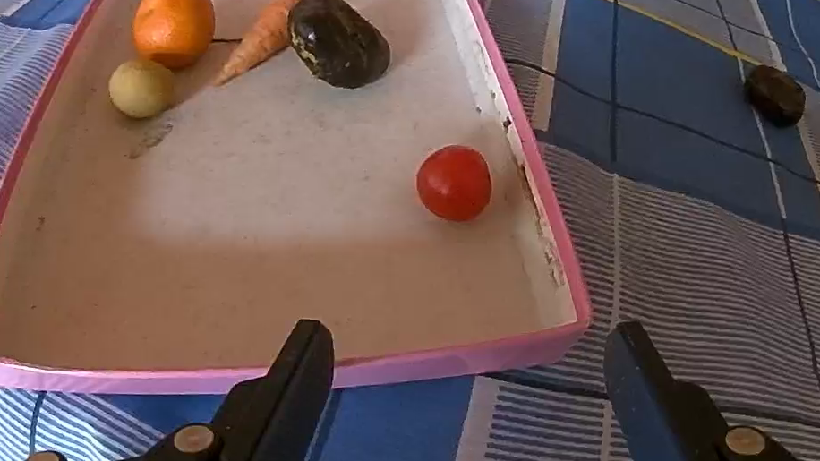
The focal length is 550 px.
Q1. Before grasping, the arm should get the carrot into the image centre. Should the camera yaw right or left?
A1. left

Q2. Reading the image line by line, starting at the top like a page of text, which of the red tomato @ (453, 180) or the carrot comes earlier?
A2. the carrot

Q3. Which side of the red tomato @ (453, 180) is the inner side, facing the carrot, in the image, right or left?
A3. left

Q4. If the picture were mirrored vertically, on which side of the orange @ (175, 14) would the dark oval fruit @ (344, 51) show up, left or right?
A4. right

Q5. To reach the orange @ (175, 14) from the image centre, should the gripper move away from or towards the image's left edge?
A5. towards

